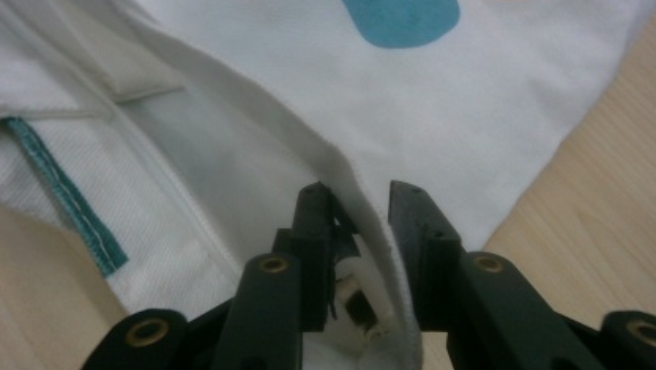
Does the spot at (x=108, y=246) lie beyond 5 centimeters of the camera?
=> Yes
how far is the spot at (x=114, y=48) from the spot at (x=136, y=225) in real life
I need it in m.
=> 0.065 meters
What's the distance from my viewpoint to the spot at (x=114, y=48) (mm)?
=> 116 millimeters
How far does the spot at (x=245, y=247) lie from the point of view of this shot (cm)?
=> 10.3 centimeters
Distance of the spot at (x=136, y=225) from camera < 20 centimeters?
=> Yes
